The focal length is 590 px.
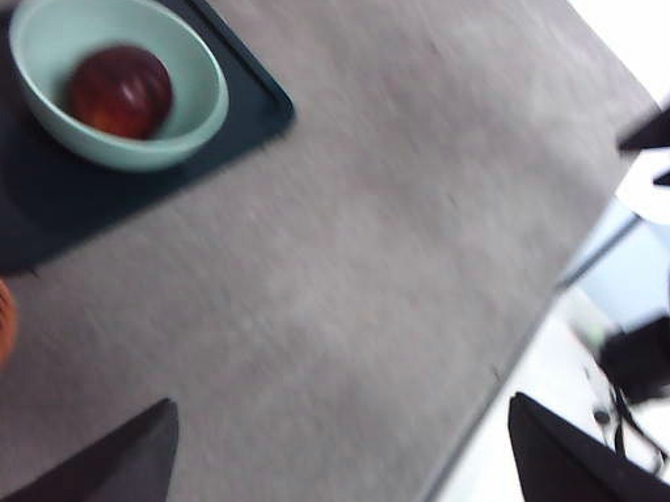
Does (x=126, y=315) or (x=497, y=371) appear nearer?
(x=126, y=315)

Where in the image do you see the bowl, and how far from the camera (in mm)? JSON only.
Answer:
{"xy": [198, 112], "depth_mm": 397}

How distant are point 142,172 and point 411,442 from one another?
0.255 meters

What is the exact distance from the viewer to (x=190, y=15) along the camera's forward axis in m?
0.493

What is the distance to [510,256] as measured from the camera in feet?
1.785

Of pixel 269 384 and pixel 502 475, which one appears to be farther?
pixel 502 475

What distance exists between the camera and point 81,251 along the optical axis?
14.04 inches

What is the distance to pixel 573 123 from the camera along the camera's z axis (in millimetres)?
720

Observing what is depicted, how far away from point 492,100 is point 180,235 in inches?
16.15

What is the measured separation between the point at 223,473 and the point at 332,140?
0.285m

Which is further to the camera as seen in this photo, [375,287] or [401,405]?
[375,287]

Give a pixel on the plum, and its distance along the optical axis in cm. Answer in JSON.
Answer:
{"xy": [119, 89], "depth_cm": 35.6}

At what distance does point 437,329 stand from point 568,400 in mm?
135

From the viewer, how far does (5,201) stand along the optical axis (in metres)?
0.345

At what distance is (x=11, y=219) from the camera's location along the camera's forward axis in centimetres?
34.2

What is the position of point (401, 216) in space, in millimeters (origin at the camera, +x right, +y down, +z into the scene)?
(56, -29, 500)

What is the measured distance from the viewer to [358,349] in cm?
41.5

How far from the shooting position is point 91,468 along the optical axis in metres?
0.092

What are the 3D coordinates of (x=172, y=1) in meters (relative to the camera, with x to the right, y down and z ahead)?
(-0.131, -0.200, 0.490)
